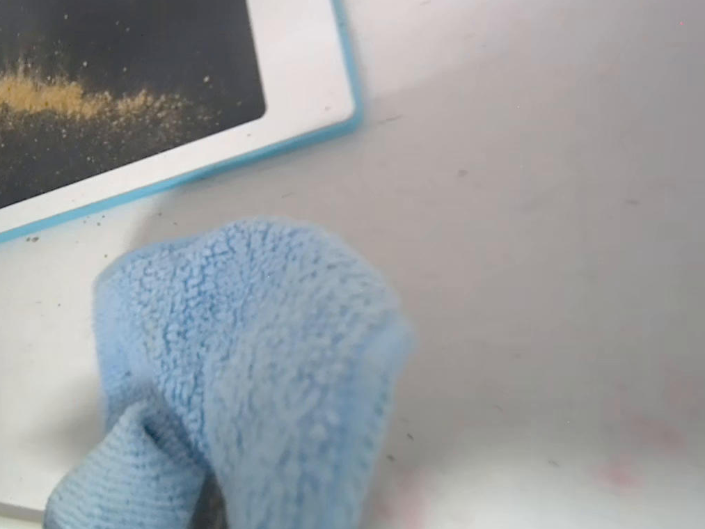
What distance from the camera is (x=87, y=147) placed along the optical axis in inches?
6.22

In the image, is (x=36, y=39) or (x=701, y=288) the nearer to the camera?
(x=701, y=288)

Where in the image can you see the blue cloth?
(261,340)

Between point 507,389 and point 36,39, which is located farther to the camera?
point 36,39

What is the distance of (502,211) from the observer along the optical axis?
0.143 metres

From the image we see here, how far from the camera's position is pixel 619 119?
141 mm

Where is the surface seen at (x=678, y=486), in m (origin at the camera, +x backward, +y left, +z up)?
(-0.136, -0.074, -0.049)

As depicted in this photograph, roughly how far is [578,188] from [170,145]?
12.4cm

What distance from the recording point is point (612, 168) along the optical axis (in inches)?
5.53

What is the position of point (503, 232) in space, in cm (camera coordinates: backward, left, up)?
(-14.3, -3.9, 0.9)

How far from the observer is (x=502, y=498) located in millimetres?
139

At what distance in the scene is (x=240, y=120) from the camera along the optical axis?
0.151 metres

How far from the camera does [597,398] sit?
0.138 metres

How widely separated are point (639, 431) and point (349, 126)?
10.5 centimetres

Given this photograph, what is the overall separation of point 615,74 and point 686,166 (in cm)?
2.8

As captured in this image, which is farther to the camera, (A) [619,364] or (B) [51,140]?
(B) [51,140]

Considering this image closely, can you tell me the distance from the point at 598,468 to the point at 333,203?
93mm

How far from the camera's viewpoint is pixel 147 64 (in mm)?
156
